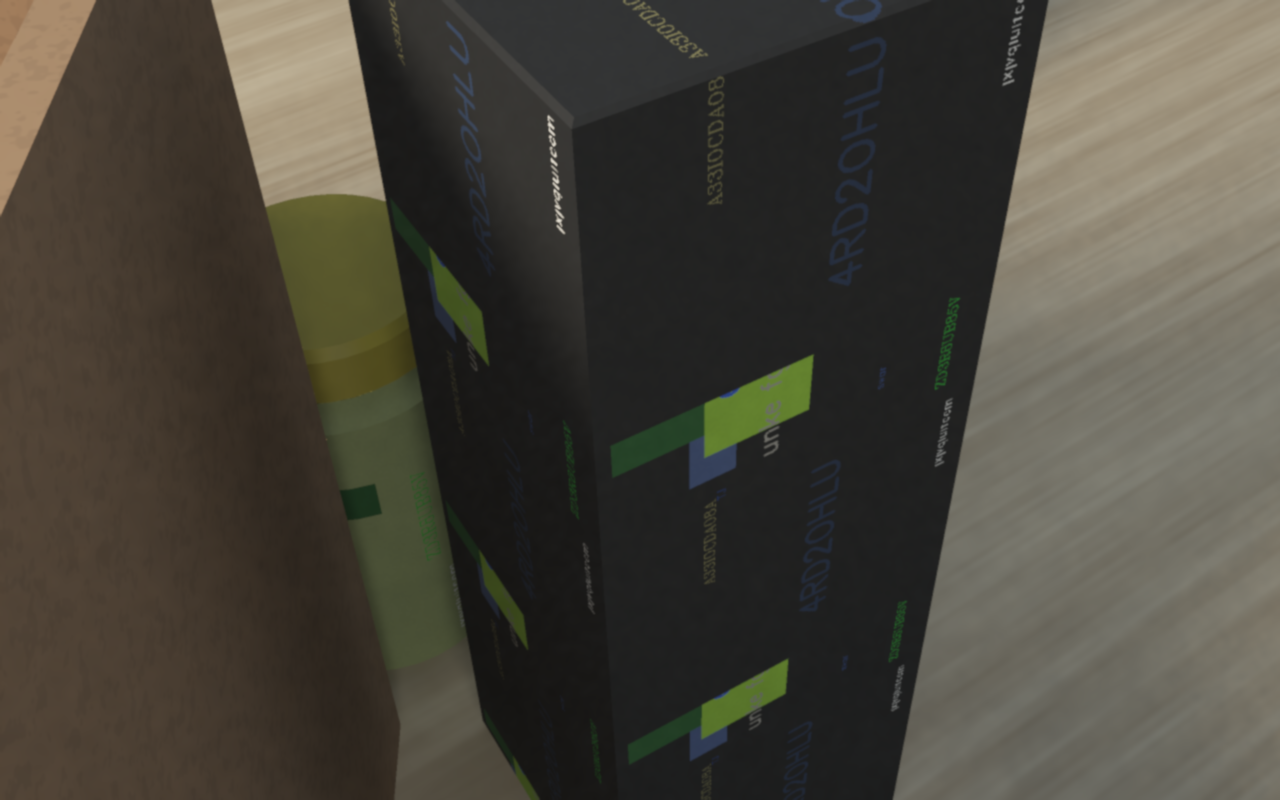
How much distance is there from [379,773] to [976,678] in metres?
0.146

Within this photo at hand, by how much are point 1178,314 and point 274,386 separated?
0.311 metres

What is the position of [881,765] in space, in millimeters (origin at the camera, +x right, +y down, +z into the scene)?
(53, 80, 312)

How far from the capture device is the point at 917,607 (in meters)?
0.274

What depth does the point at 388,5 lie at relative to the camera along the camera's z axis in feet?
0.644

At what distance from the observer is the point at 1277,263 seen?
1.522 feet

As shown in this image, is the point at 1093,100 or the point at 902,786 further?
the point at 1093,100

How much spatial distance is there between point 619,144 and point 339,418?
150mm

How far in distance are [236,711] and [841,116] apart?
0.119m

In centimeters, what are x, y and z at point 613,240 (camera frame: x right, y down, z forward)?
(-0.3, -1.9, 17.0)

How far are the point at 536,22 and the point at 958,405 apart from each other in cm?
10.2

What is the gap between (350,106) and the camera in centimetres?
54.2

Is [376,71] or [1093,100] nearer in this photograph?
[376,71]

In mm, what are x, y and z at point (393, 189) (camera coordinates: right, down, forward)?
(-40, -34, 231)

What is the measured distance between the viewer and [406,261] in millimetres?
242

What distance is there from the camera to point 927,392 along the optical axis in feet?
0.749

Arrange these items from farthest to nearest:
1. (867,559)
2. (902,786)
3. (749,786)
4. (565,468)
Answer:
(902,786) > (749,786) > (867,559) > (565,468)

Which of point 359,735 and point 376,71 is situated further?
point 359,735

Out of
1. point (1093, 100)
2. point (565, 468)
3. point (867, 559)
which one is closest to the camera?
point (565, 468)

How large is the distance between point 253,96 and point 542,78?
41.7 centimetres

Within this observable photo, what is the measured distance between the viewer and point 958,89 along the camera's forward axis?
0.187 meters

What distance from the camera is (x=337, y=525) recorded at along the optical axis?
0.285 meters

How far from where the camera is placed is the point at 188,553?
0.616 ft
